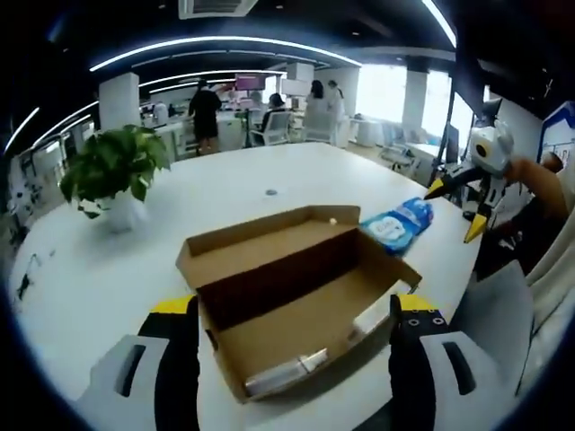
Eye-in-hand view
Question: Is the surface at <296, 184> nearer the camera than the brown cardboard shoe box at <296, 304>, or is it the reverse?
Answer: The brown cardboard shoe box at <296, 304>.

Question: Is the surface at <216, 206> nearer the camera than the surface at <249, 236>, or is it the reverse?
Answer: The surface at <249, 236>.

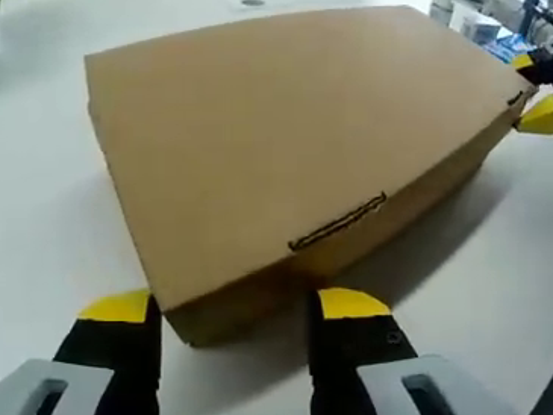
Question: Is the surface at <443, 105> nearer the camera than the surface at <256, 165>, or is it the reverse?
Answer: The surface at <256, 165>.

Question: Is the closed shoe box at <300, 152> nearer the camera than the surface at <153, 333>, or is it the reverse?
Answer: The surface at <153, 333>.

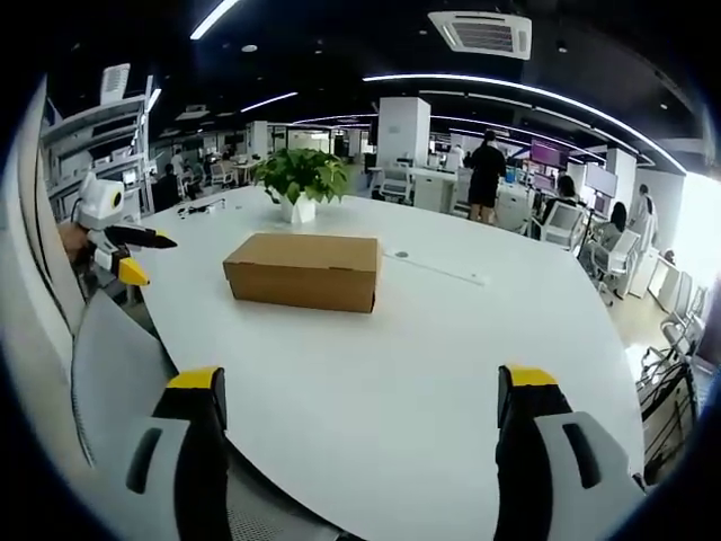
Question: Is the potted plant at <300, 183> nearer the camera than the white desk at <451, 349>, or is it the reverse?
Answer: The white desk.

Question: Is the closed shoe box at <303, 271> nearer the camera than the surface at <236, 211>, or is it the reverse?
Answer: The closed shoe box at <303, 271>.

